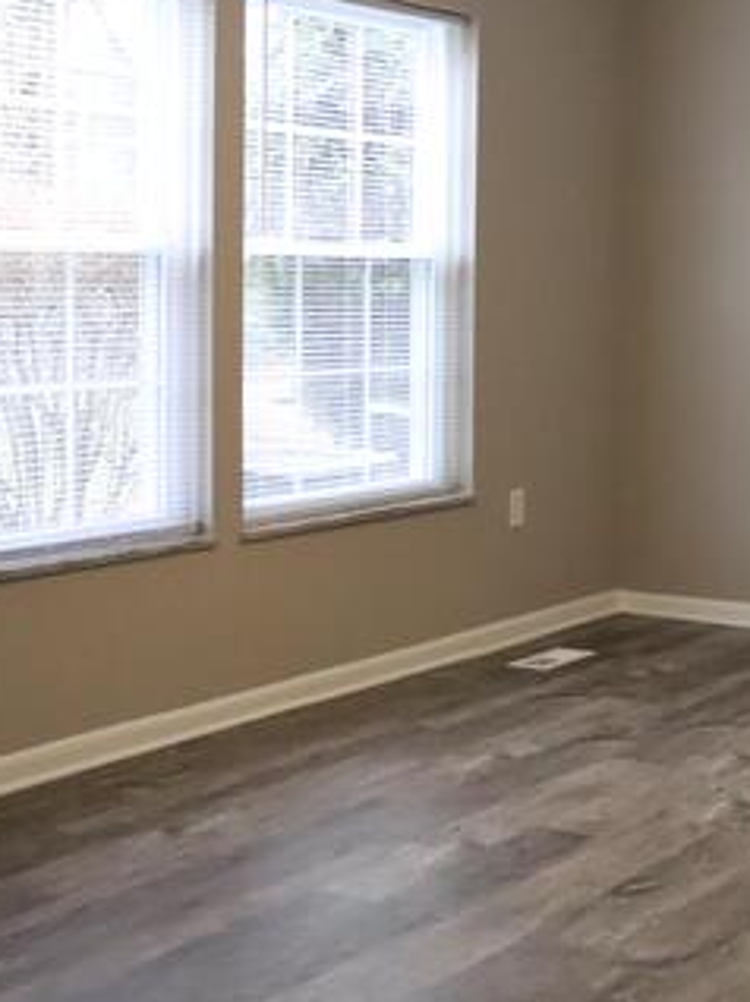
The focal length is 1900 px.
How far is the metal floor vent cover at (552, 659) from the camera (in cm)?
591.8
